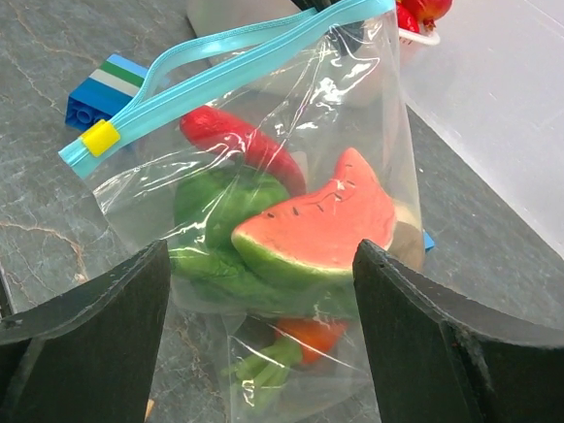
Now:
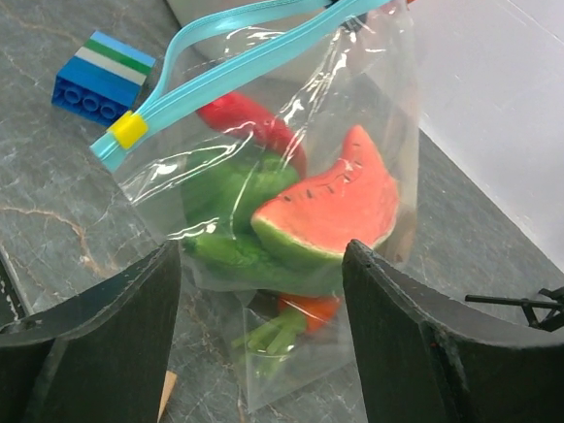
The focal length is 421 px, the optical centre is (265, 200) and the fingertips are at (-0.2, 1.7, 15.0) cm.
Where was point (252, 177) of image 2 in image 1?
[235, 193]
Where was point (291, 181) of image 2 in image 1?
[279, 200]
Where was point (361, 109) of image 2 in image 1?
[355, 131]
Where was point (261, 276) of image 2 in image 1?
[248, 293]
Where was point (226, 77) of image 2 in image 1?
[203, 88]
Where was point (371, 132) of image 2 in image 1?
[366, 154]
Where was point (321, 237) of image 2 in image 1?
[308, 252]
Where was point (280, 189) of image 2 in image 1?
[265, 207]
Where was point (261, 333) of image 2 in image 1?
[250, 363]
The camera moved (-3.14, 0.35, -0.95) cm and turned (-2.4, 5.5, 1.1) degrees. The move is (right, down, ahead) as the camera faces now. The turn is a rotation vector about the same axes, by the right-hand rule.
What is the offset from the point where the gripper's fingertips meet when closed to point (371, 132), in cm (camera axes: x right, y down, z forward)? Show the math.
Same point in image 1: (366, 154)
Lens distortion: small
Without the rotation = (366, 154) rotated by (2.4, -5.5, -1.1) degrees = (323, 136)
Parallax in x = 323 - 371 = -48 px
Pixels from centre = 323 - 265 = 58 px
Depth = (focal length × move right - pixels from centre × move ahead) / parallax = (421 × (-3.14) - 58 × (-0.95)) / (-48) = (-1321.94 - (-55.1)) / (-48) = -1266.84 / (-48) = 26.4 cm
Right of the camera = (x - centre x) × depth / focal length = (371 - 265) × 26.4 / 421 = 6.6 cm
Down from the camera = (y - centre y) × depth / focal length = (132 - 200) × 26.4 / 421 = -4.3 cm
Offset = (right, down, depth) - fingertips = (6.6, -4.3, 26.4) - (-0.2, 1.7, 15.0) = (6.8, -6.0, 11.4) cm
Between the fingers? no
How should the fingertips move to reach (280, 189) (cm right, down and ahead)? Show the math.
Same point in image 1: (265, 207)
Lens distortion: small
Without the rotation = (265, 207) rotated by (2.4, -5.5, -1.1) degrees = (224, 190)
Parallax in x = 224 - 280 = -56 px
Pixels from centre = 224 - 265 = -41 px
Depth = (focal length × move right - pixels from centre × move ahead) / parallax = (421 × (-3.14) - (-41) × (-0.95)) / (-56) = (-1321.94 - 38.95) / (-56) = -1360.89 / (-56) = 24.3 cm
Right of the camera = (x - centre x) × depth / focal length = (280 - 265) × 24.3 / 421 = 0.9 cm
Down from the camera = (y - centre y) × depth / focal length = (189 - 200) × 24.3 / 421 = -0.6 cm
Offset = (right, down, depth) - fingertips = (0.9, -0.6, 24.3) - (-0.2, 1.7, 15.0) = (1.1, -2.3, 9.3) cm
Between the fingers? no
